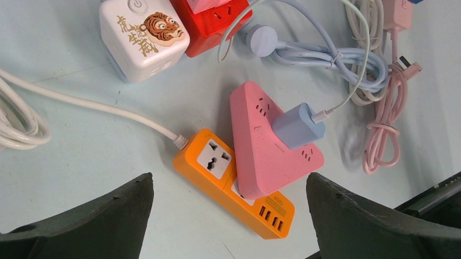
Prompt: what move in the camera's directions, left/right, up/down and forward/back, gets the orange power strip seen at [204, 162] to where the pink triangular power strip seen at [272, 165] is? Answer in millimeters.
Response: 74 millimeters right, 4 millimeters down and 12 millimeters forward

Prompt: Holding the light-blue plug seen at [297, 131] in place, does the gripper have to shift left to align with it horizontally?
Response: No

